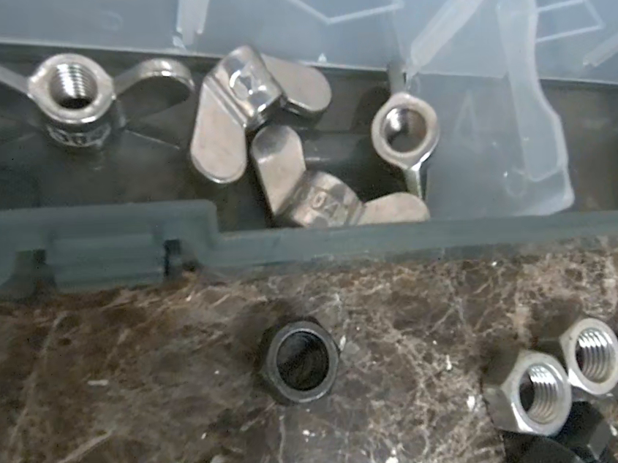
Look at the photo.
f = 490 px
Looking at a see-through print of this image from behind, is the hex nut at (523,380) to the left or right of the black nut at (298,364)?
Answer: Left.
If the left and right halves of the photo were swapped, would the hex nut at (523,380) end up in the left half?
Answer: Yes.
